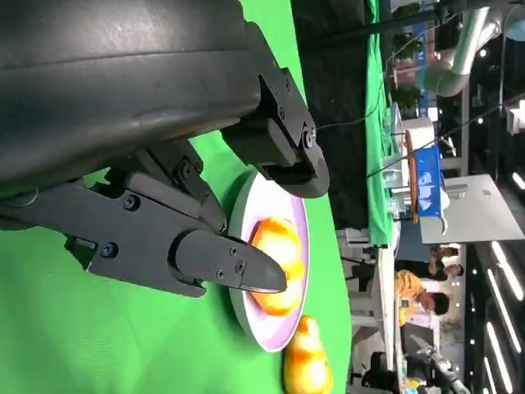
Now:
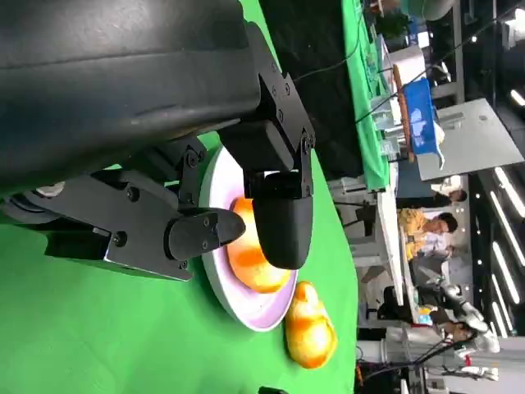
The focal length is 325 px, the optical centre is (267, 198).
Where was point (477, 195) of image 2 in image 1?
[474, 271]
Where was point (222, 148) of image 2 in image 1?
[259, 170]
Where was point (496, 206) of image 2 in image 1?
[493, 285]
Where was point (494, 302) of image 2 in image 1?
[485, 388]
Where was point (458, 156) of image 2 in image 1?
[460, 224]
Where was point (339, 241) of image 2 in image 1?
[339, 286]
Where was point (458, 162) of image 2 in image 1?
[460, 231]
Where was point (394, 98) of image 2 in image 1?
[405, 160]
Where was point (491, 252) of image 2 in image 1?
[485, 333]
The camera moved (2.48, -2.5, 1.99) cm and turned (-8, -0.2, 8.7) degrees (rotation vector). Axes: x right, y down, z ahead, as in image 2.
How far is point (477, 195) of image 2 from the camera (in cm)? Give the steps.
In image 1: (474, 271)
Lens distortion: small
Without the rotation = (474, 271) rotated by (8, 0.2, -8.7) degrees = (478, 193)
Disparity in y = 193 − 195 = -2 px, too small to triangulate
Depth by eye ≈ 484.3 cm
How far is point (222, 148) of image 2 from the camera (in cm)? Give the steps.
In image 1: (259, 170)
Lens distortion: small
Without the rotation = (259, 170) rotated by (8, 0.2, -8.7) degrees = (252, 125)
Disparity in x = 252 − 222 = 30 px
Pixels from centre = 252 − 267 = -15 px
Depth = (focal length × move right − pixels from centre × move ahead) / disparity = (325 × 2.48 − (-15) × 1.99) / 30 = (806 − (-29.85)) / 30 = 835.85 / 30 = 27.9 cm
